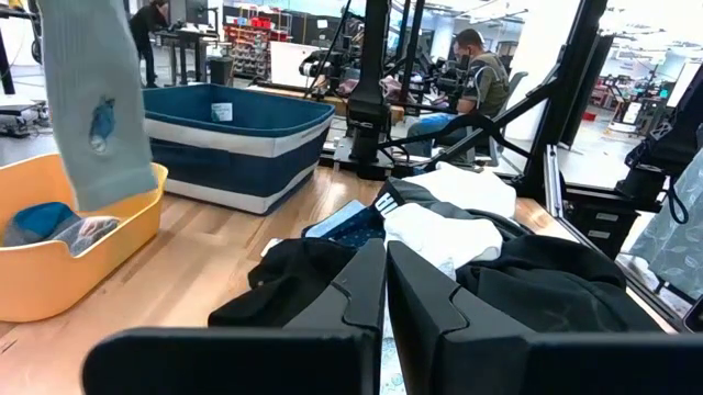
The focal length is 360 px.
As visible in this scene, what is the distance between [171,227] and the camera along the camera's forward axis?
46.7 cm

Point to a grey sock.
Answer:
[97, 104]

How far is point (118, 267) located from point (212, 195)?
17.2 cm

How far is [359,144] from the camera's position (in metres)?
0.75

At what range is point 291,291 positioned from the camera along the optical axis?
0.32m

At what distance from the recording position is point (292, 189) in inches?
23.70

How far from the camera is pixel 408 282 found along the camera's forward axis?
78mm

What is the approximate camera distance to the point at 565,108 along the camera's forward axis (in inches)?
27.80

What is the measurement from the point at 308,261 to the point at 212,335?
1.012ft

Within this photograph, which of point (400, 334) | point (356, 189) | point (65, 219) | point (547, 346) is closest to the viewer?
point (547, 346)

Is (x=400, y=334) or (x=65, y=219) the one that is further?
(x=65, y=219)

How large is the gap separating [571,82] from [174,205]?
74.8 cm

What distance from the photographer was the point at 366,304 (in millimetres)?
67

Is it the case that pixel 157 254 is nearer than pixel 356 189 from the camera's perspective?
Yes

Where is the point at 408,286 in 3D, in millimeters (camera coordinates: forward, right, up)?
(78, 12, -19)

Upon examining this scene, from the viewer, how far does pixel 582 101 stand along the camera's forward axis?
77.6 cm

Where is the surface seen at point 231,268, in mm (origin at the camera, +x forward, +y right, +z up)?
(407, -141, -77)

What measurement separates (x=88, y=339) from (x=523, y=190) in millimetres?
773
